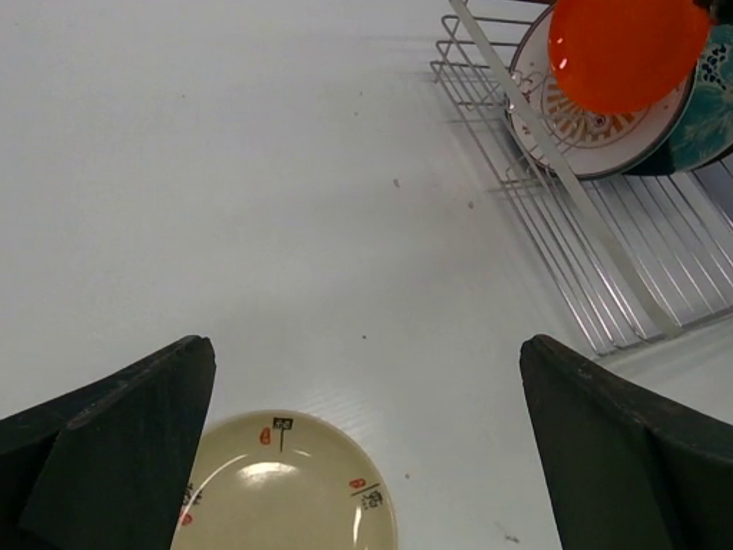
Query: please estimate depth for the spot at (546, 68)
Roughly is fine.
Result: approximately 0.60 m
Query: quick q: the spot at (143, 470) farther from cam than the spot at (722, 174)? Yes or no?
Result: no
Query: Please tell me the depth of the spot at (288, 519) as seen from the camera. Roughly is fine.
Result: approximately 0.35 m
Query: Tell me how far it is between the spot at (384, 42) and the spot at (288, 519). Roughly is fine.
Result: approximately 0.52 m
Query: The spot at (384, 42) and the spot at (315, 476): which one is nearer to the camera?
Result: the spot at (315, 476)
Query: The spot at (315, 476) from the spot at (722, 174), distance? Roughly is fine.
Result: approximately 0.72 m
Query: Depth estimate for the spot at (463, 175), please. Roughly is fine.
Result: approximately 0.58 m
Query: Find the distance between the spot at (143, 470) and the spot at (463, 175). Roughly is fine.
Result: approximately 0.51 m
